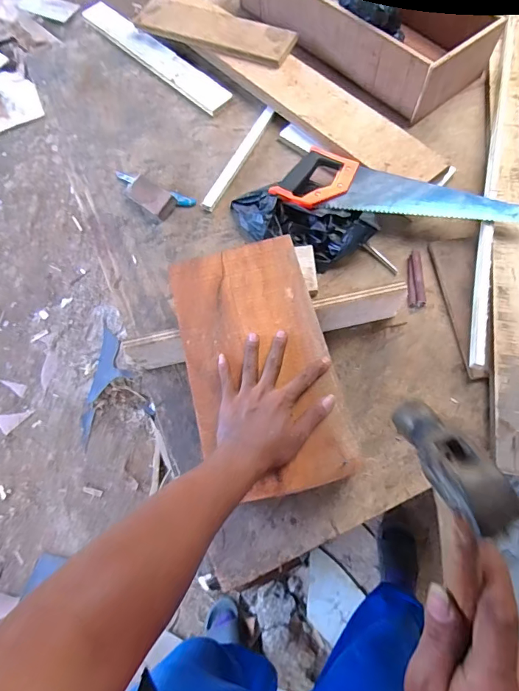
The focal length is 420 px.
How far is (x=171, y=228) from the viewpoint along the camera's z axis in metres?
0.79

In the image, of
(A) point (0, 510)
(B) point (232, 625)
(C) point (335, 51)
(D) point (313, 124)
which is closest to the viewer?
(D) point (313, 124)

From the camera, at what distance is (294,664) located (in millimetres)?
1157

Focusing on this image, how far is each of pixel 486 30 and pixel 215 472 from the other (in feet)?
3.13

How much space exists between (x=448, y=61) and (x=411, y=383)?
2.002 feet

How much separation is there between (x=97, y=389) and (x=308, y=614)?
1.00m

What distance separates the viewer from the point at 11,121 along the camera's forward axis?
2.24 m

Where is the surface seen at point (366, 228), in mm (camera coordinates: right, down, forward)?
(179, -195, 704)

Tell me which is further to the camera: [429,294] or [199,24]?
[199,24]

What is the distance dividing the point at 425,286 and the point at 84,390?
126.8 cm

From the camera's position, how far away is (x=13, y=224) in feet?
6.41

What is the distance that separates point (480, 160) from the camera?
0.82 m

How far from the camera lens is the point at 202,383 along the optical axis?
22.30 inches

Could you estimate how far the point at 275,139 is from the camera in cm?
86.8

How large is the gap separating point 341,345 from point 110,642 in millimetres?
518

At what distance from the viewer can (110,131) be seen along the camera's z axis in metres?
0.90

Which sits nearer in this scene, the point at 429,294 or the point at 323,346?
the point at 323,346

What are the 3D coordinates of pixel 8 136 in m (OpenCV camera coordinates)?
(-1.270, -1.058, 2.170)

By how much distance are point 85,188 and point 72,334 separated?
0.99 metres

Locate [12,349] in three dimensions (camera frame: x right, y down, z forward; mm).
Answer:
(-975, 15, 1689)

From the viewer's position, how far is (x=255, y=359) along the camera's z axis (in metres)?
0.56

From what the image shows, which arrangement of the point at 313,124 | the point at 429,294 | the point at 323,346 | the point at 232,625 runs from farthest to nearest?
the point at 232,625, the point at 313,124, the point at 429,294, the point at 323,346

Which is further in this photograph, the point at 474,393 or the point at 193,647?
the point at 193,647
